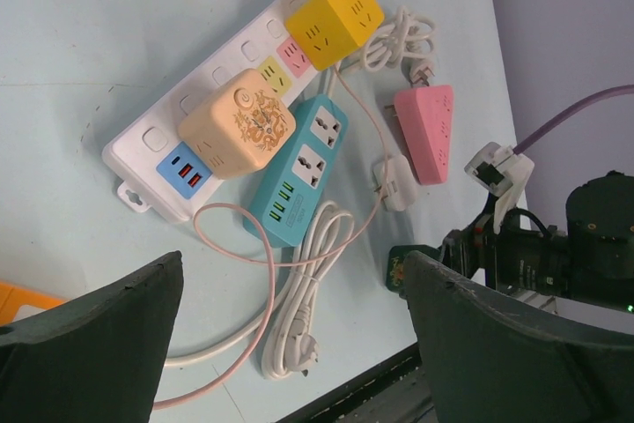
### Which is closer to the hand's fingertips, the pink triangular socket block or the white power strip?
The white power strip

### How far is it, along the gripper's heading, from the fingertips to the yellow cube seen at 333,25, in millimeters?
262 millimeters

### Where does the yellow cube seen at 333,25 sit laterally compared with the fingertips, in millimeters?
Right 35 millimeters

